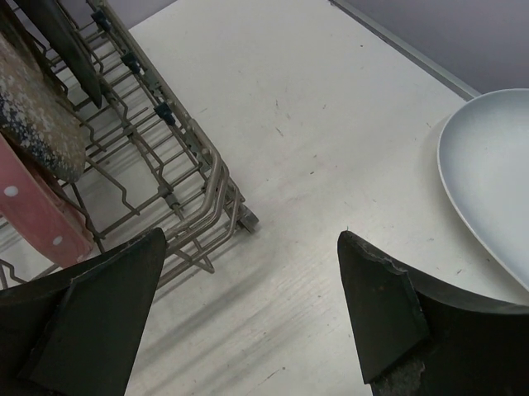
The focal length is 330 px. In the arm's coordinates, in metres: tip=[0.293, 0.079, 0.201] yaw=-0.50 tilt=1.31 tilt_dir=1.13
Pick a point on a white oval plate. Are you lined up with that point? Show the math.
White oval plate: pixel (483, 140)
Where the gripper would land if it went straight down: (298, 295)
Gap right in the picture ≈ 0.197 m
Gap up in the picture ≈ 0.149 m
Picture right, in the arm's axes = (cos(yaw), sin(yaw)) = (cos(-0.50), sin(-0.50)) = (0.878, -0.479)
Picture up, in the arm's axes = (-sin(yaw), cos(yaw)) = (0.479, 0.878)
Move = gap right · picture right + gap up · picture up = 0.197 · (0.878, -0.479) + 0.149 · (0.479, 0.878) = (0.244, 0.036) m
Target = tip + move = (0.293, 0.079) + (0.244, 0.036) = (0.537, 0.115) m
Length of the move = √(0.244² + 0.036²) = 0.247 m
Lined up (within 0.02 m)? 0.247 ≥ 0.02, so no
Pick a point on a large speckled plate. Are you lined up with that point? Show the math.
Large speckled plate: pixel (35, 121)
Where the gripper would land if it went straight down: (298, 295)
Gap right in the picture ≈ -0.168 m
Gap up in the picture ≈ 0.102 m
Picture right, in the arm's axes = (cos(yaw), sin(yaw)) = (cos(-0.50), sin(-0.50)) = (0.878, -0.479)
Picture up, in the arm's axes = (-sin(yaw), cos(yaw)) = (0.479, 0.878)
Move = gap right · picture right + gap up · picture up = -0.168 · (0.878, -0.479) + 0.102 · (0.479, 0.878) = (-0.099, 0.170) m
Target = tip + move = (0.293, 0.079) + (-0.099, 0.170) = (0.194, 0.249) m
Length of the move = √((-0.099)² + 0.170²) = 0.197 m
Lined up (within 0.02 m)? 0.197 ≥ 0.02, so no
